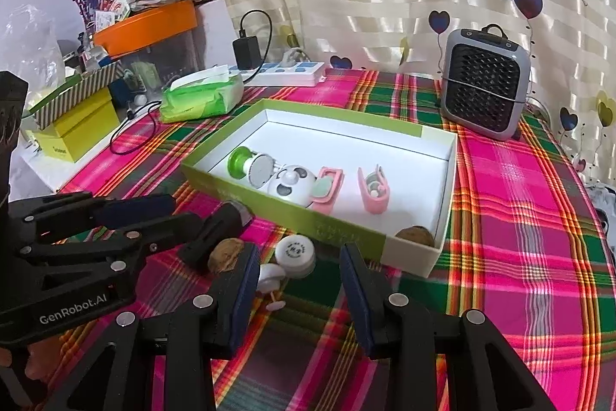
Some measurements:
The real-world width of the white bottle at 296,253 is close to 2.7 cm.
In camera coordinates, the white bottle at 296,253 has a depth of 17.5 cm.
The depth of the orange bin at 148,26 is 41.5 cm.
